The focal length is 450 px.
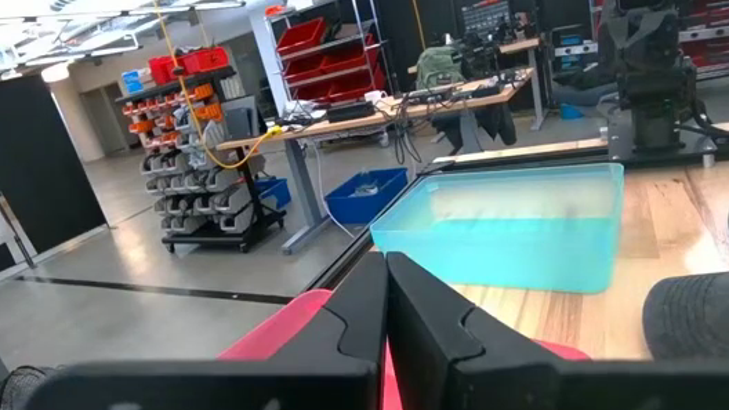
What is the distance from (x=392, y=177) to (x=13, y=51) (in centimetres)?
488.8

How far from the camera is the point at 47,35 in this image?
5.08m

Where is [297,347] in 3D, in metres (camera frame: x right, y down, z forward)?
(-0.010, 0.020, 0.063)

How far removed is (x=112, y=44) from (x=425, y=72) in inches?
179.92

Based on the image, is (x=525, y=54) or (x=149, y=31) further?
(x=149, y=31)

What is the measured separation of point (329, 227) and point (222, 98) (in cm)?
115.7

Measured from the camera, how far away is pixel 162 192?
330.9 centimetres

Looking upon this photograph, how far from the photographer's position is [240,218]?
3.17 meters

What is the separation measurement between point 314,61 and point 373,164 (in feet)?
6.03

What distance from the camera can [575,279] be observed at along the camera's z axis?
430 millimetres

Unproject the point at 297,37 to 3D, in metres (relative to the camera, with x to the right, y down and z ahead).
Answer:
(-0.787, -1.951, 5.150)

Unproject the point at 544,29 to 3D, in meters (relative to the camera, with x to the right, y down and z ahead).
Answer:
(1.572, -1.535, 3.931)

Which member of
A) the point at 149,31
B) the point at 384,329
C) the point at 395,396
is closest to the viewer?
the point at 384,329

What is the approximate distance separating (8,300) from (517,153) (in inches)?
164.69

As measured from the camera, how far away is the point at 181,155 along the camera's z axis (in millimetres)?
3131

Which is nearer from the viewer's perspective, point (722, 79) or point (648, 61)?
point (648, 61)

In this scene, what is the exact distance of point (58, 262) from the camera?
4060 millimetres

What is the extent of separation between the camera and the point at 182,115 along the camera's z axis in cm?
291.6

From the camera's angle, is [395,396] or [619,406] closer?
[619,406]

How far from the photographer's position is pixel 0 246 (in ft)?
12.95

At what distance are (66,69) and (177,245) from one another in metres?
3.44

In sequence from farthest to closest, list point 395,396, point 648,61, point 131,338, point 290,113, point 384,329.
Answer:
point 290,113
point 131,338
point 648,61
point 395,396
point 384,329

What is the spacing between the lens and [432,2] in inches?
172.20
